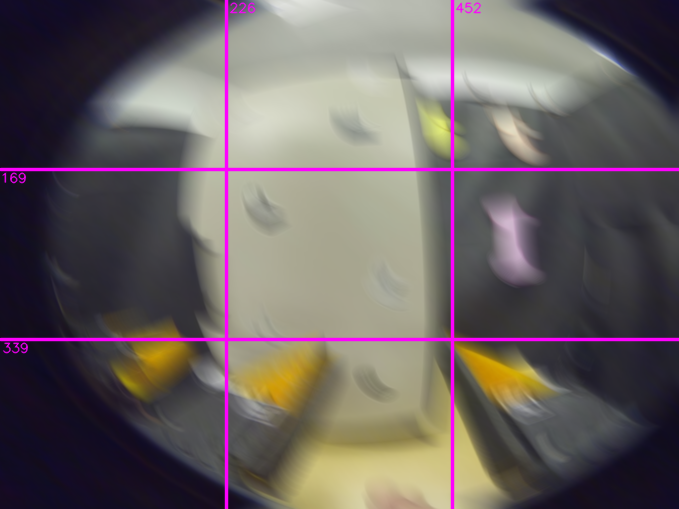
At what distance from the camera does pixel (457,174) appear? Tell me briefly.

Roughly 85.4 cm.

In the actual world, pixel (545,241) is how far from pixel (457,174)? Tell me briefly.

Close to 52.1 cm.

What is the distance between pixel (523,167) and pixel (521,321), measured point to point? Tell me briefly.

~80.8 cm

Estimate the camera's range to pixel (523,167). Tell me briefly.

71.4 cm, roughly.

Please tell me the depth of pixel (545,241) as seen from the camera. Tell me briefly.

Approximately 66.6 cm.

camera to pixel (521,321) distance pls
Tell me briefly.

Approximately 70.3 cm.

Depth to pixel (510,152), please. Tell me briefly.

Depth: 73.6 cm.

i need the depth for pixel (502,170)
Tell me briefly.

Looks like 75.5 cm.

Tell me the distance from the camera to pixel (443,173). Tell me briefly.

Estimated at 87.9 cm.

